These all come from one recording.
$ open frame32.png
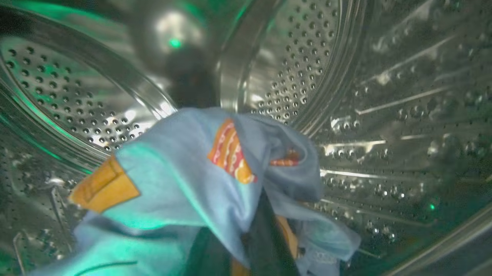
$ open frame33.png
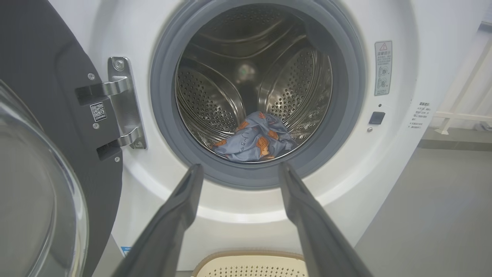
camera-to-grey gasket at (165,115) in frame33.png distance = 28.5 cm
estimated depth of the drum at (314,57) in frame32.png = 28.6 cm
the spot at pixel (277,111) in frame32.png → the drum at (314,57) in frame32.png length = 10.1 cm
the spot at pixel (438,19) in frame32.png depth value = 17.4 cm
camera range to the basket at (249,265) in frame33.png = 41.6 cm
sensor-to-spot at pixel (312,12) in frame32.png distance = 25.1 cm
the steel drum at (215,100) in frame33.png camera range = 66.6 cm
